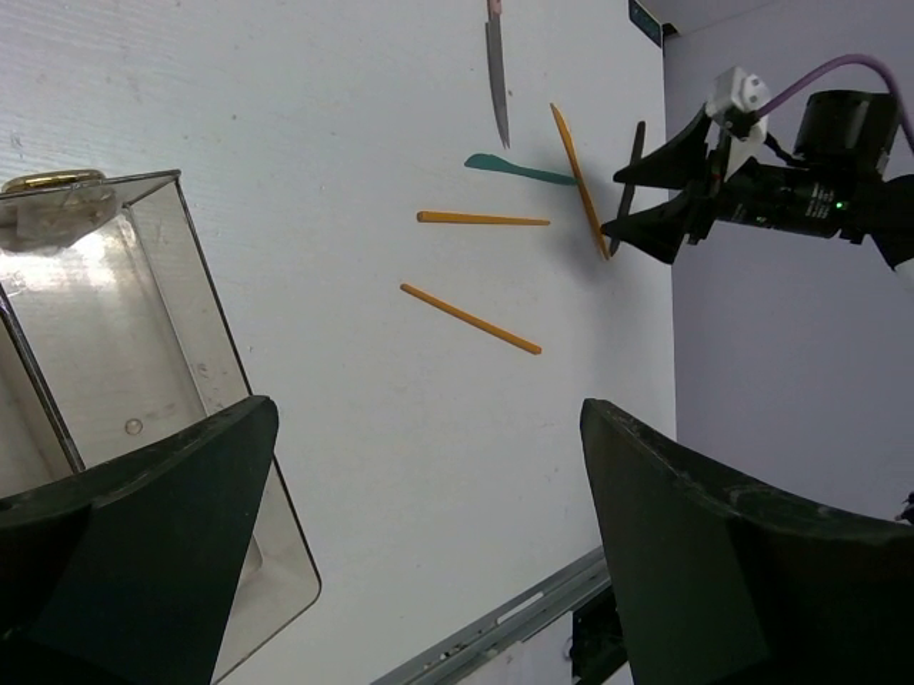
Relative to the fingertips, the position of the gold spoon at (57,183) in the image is higher.
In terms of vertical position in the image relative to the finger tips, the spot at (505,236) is further up.
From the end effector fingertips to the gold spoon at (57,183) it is 18.1 cm.
